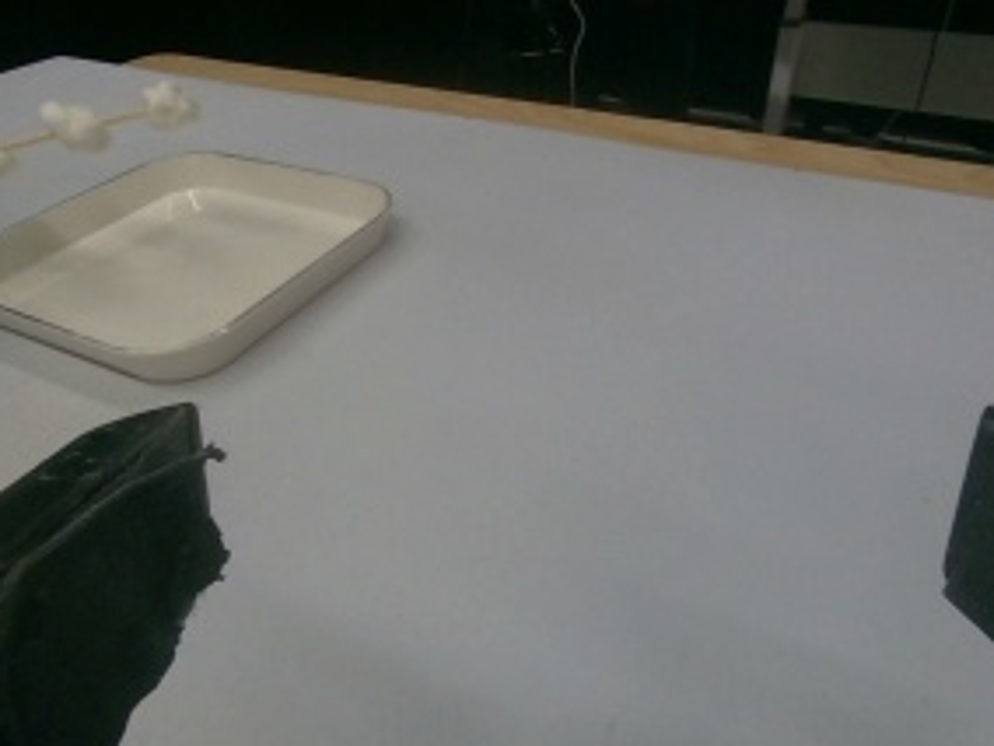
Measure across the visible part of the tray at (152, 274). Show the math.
Actual size ≈ 15.6 cm
Opposite edges: (31, 335), (362, 183)
Apparent size = √((362 - 31)² + (335 - 183)²) = 364 px
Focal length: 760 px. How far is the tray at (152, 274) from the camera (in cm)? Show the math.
Depth = focal length × actual size / apparent size = 760 × 15.6 / 364 = 32.6 cm
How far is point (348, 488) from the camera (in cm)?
22.9
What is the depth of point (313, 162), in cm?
43.1
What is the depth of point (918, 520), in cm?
21.0
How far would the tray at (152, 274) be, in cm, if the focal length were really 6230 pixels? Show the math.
Depth = focal length × actual size / apparent size = 6230 × 15.6 / 364 = 267.0 cm
